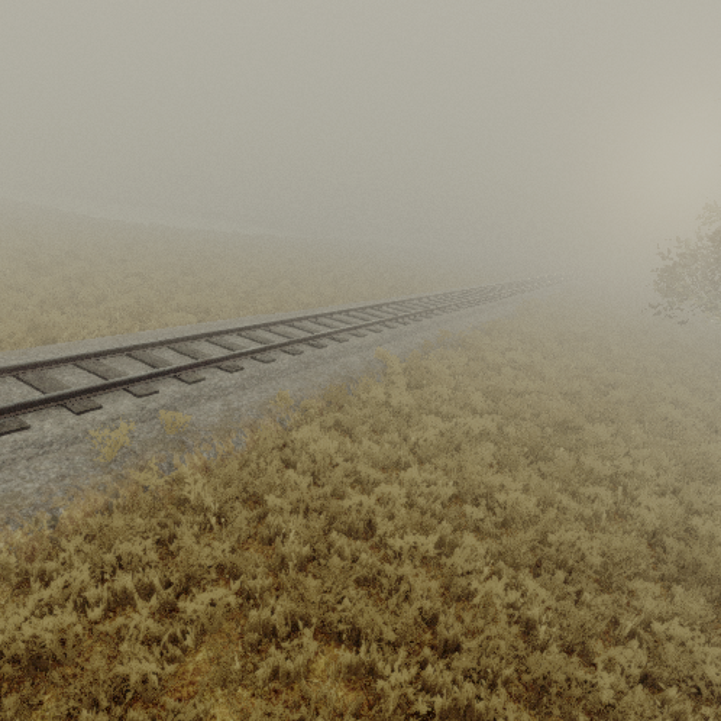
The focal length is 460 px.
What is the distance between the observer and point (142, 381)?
27.8ft

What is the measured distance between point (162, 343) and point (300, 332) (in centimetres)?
434

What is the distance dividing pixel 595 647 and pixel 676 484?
5.74 meters

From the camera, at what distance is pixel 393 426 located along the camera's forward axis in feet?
31.5

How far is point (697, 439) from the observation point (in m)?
11.7

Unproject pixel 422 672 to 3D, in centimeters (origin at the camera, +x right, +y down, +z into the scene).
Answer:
(63, 323, 468)

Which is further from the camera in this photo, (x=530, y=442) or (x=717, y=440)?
(x=717, y=440)

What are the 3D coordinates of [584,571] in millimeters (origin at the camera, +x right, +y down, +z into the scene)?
(3123, 2960, 6469)

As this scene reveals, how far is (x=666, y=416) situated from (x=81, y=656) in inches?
563

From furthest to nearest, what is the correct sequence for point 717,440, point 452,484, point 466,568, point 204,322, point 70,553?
point 204,322 > point 717,440 > point 452,484 > point 466,568 > point 70,553

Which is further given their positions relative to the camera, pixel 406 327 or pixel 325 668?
pixel 406 327

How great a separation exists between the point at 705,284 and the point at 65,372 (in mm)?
25736

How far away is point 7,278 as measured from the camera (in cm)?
1569

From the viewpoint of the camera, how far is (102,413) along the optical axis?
23.9ft

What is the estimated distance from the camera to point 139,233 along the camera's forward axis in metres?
32.1

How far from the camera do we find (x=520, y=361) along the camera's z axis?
52.6 feet

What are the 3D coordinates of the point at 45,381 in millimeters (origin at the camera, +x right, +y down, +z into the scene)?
(-5508, 378, 7910)

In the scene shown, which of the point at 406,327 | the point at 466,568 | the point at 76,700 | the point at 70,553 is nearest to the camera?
the point at 76,700

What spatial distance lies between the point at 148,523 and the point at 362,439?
4.01 metres

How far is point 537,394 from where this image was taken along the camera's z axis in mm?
13162

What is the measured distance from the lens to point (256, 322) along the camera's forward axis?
1434 centimetres

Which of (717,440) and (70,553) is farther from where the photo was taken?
(717,440)
